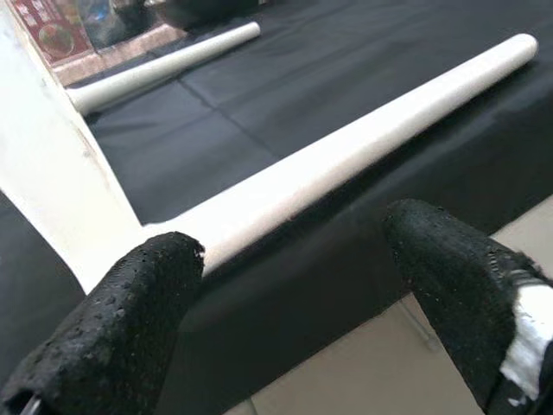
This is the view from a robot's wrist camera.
- depth to the point at (79,22): 95.1 centimeters.
- the point at (206,128) distance from viewpoint: 42.2 centimeters.
- the point at (159,117) depth value: 48.9 centimeters.
